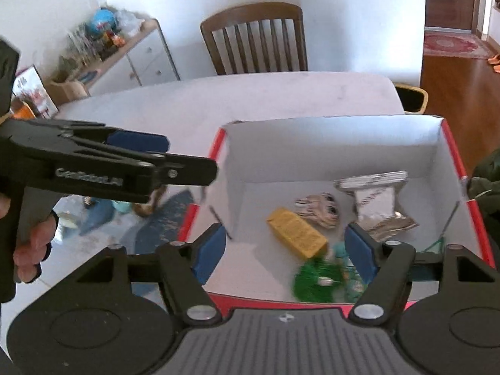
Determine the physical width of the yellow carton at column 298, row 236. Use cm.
~3.8 cm
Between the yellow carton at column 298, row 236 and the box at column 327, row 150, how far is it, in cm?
~11.7 cm
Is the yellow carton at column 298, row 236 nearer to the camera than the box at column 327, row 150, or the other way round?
the yellow carton
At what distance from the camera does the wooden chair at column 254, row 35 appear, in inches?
~46.5 in
